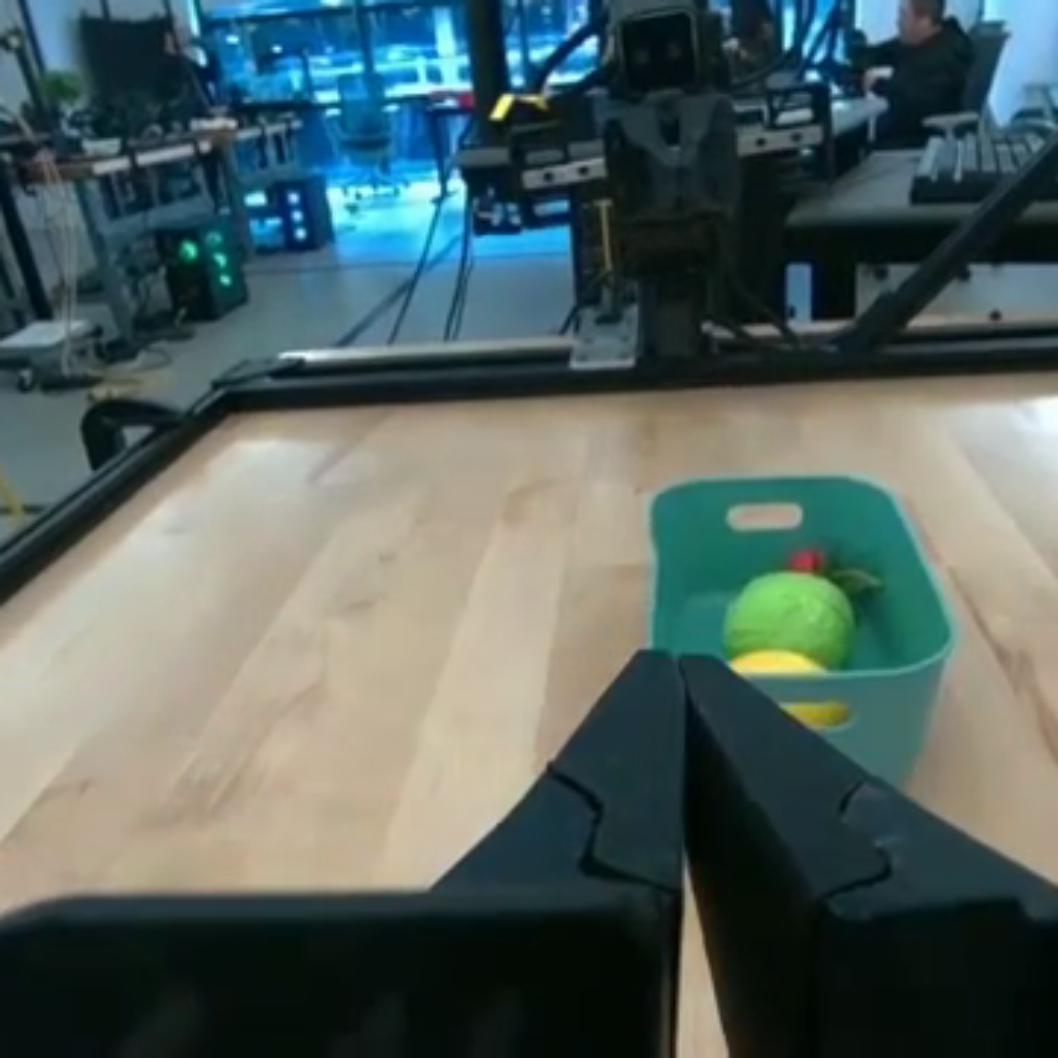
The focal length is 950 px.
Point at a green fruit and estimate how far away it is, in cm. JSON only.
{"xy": [789, 612], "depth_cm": 36.8}
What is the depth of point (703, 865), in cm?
8.9
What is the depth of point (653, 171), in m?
0.506
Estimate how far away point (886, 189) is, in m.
1.149
